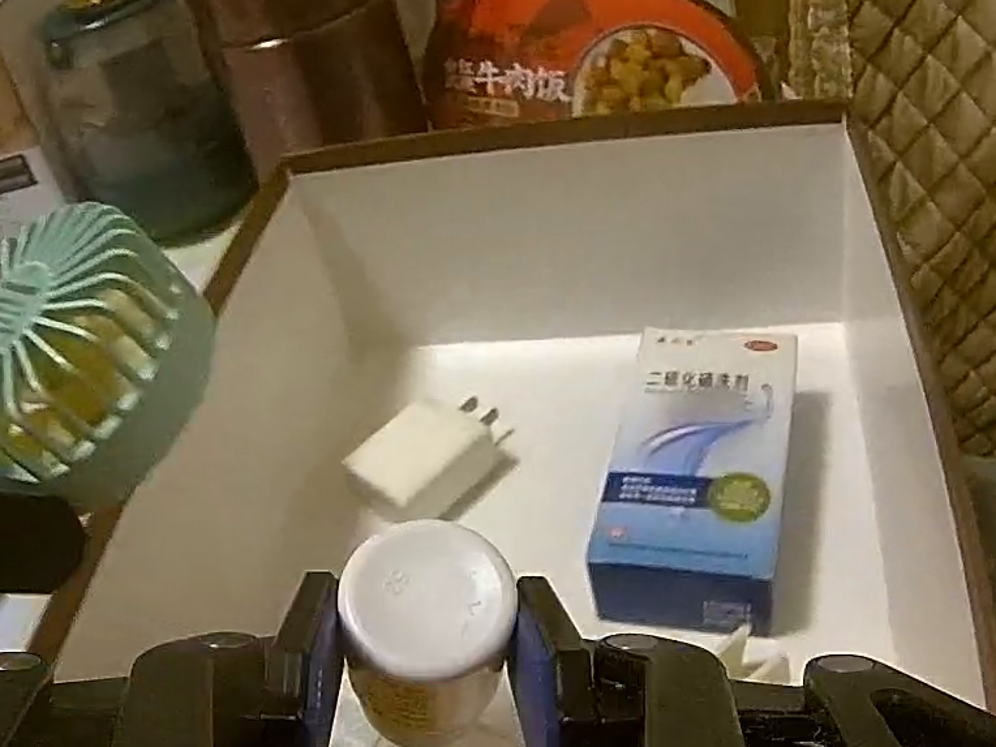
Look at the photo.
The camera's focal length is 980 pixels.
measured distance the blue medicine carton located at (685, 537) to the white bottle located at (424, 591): 21.2 cm
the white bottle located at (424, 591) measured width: 2.2 cm
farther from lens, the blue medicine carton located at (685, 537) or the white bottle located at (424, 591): the blue medicine carton
